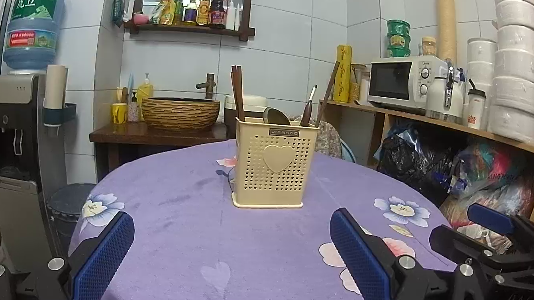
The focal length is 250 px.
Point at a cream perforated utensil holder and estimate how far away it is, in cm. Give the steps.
Pixel: (274, 156)
Endpoints: (236, 162), (310, 166)
Size in the image = √((310 − 236)² + (166 − 162)²) = 74 px
Real size ≈ 13.2 cm
Distance = focal length × real size ÷ size in the image = 250 × 13.2 ÷ 74 = 44.6 cm
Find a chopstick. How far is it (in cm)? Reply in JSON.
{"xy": [330, 87], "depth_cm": 149.4}
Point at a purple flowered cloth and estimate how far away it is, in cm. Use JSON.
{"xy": [216, 291], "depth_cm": 22.6}
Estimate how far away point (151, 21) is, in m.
1.19
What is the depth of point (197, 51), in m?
1.36
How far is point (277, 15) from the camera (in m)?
1.39
